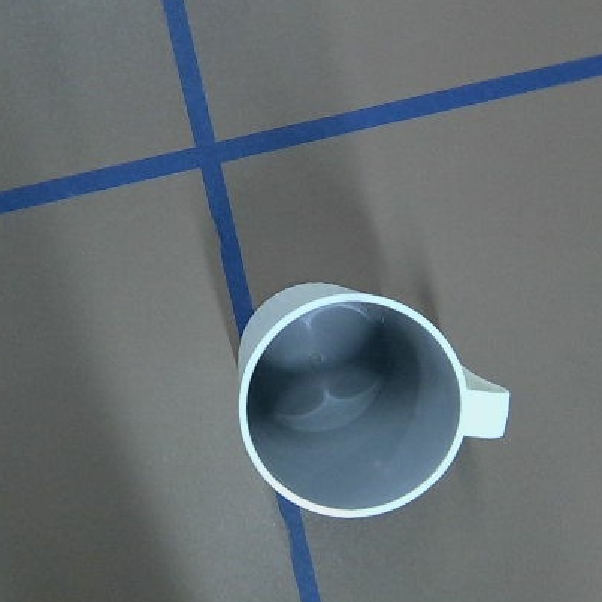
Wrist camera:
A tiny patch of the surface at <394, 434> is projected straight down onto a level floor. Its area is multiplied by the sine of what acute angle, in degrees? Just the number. 2
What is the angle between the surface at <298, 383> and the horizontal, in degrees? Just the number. 1
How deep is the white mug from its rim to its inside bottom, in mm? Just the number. 95
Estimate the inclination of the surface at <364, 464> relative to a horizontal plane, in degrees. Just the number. 89
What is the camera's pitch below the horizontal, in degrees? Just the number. 81
